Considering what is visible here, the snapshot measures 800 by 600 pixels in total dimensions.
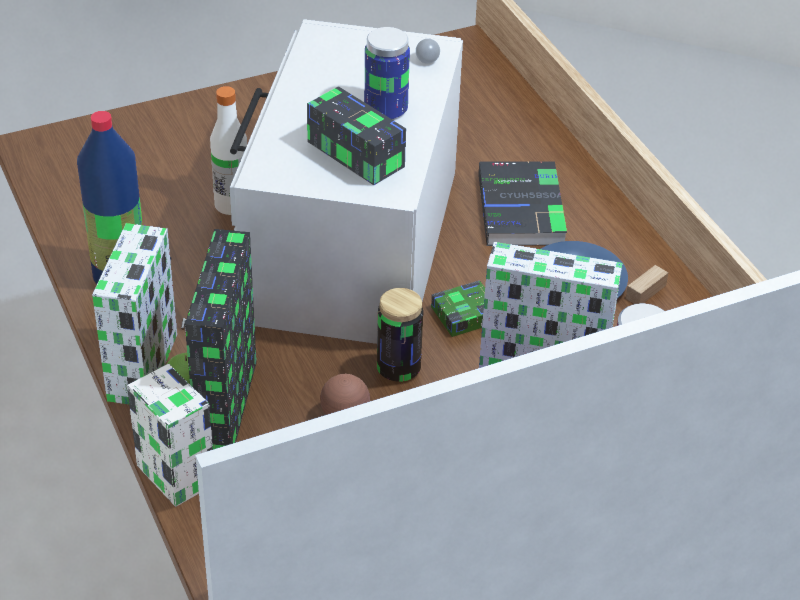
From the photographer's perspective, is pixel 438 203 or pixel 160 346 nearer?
pixel 160 346

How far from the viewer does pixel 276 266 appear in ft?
8.08

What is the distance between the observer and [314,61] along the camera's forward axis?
2615mm

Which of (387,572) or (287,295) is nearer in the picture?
(387,572)

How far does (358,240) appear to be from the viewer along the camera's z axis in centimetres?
239.8

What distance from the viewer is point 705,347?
2.05 m

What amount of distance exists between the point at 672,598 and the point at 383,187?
74.3 centimetres

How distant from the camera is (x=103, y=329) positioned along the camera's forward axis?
2.33 meters

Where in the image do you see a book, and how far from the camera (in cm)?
(521, 203), 275.2 cm

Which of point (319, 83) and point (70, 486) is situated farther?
point (70, 486)

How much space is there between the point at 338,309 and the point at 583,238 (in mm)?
478

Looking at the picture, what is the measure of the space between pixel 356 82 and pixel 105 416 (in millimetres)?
1395

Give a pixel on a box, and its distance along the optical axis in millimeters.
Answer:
(460, 307), 2557 millimeters

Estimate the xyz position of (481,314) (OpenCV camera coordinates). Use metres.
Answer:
(0.127, 0.023, 2.546)

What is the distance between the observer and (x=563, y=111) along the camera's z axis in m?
2.96

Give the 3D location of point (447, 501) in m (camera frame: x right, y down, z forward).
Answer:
(0.059, 0.250, 2.031)

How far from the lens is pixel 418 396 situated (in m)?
1.89

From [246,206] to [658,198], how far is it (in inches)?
28.71

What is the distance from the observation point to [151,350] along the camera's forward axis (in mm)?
2397
